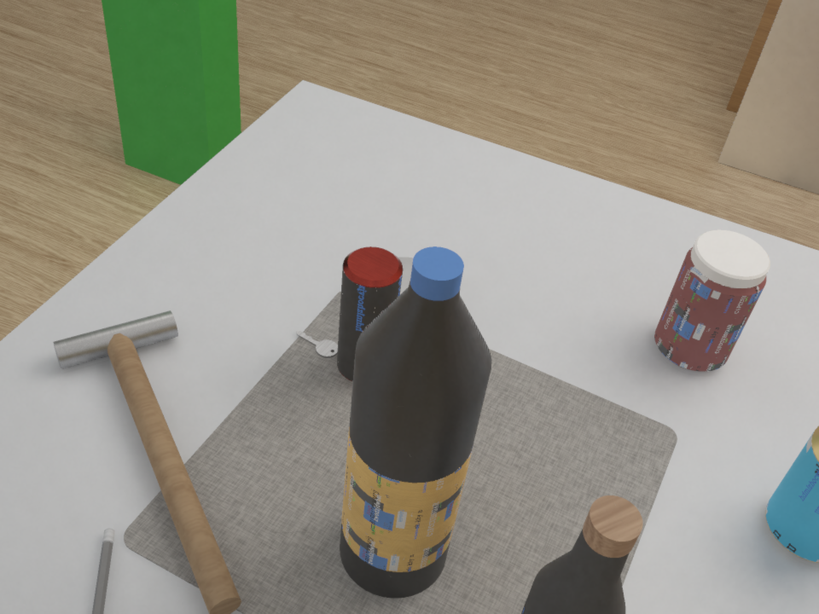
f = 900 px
Estimate the true distance between the key located at (322, 345) and the bottle located at (412, 430).

approx 343 mm

Please report the distance between the lens and the hammer located at (159, 444).

757 mm.

Taking 300 mm as the threshold, is the bottle located at (412, 430) beyond it from the camera?

yes

Identify the one closer to the camera: the key located at (322, 345) or point (69, 28).

Looks like the key located at (322, 345).

How much distance separates the camera from the can located at (364, 298)?

The depth is 779 mm.

What distance is point (389, 513) from the camera at?

Estimated at 626 mm.

How far are the hammer located at (159, 444) and the can located at (364, 298) from each other?

About 213 mm.

Is point (531, 449) less than 1200 mm out from the lens?

yes

